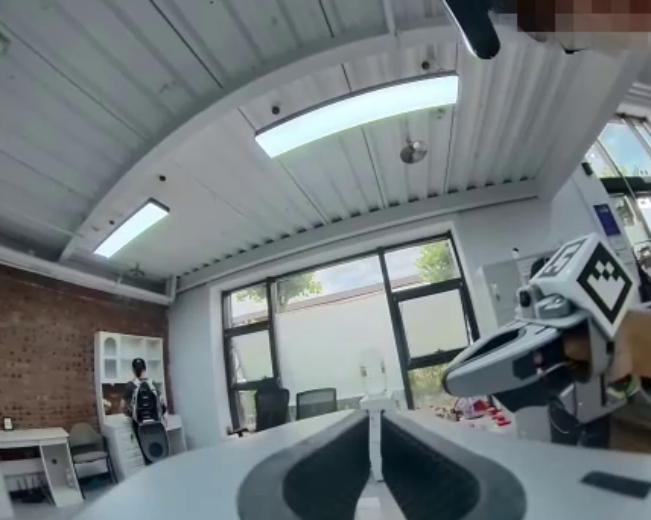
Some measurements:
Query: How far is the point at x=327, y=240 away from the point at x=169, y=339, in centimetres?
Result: Approx. 329.5 cm
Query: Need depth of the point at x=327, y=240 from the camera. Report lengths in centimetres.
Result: Approx. 297.8 cm
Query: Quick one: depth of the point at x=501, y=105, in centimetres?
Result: Approx. 145.0 cm
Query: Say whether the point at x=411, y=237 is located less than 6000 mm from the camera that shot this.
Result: Yes
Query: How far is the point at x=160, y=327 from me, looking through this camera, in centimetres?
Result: Approx. 362.3 cm
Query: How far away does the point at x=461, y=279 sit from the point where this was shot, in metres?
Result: Approx. 2.520 m
